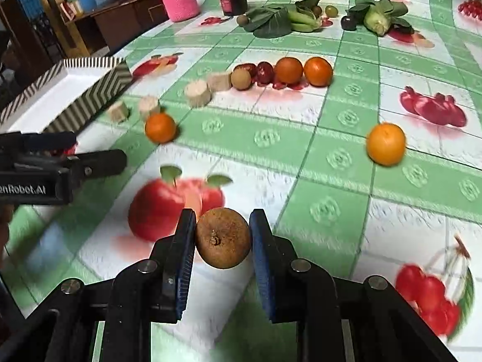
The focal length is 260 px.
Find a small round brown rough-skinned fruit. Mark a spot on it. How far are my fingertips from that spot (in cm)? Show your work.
Where the fingertips would meet: pixel (220, 223), depth: about 12.9 cm
Small round brown rough-skinned fruit: pixel (223, 238), depth: about 10.7 cm
Ahead = object depth - fingertip depth = 10.7 - 12.9 = -2.2 cm
Right of the fingertips: about 0.1 cm
Down from the fingertips: about 0.1 cm
Distance = sqrt(ahead^2 + right^2 + down^2) = sqrt((-2.2)^2 + 0.1^2 + 0.1^2) = 2.2 cm
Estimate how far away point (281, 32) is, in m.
0.371
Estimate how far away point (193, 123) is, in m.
0.267
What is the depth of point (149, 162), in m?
0.237
